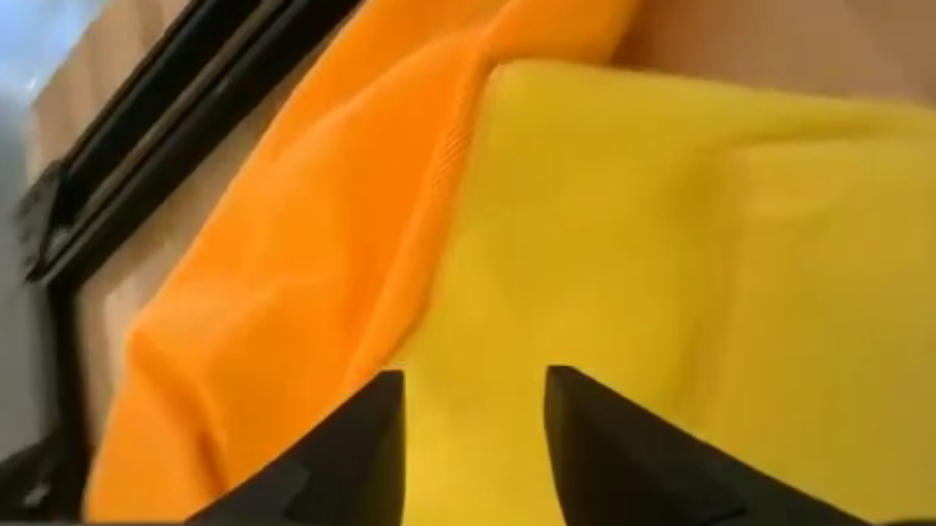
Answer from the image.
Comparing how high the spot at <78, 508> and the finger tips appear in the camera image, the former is lower.
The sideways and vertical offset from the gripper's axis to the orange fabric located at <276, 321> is 66 mm to the left and 47 mm down.
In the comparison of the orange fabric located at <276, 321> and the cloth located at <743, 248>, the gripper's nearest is the cloth.
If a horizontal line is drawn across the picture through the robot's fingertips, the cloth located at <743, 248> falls above it.
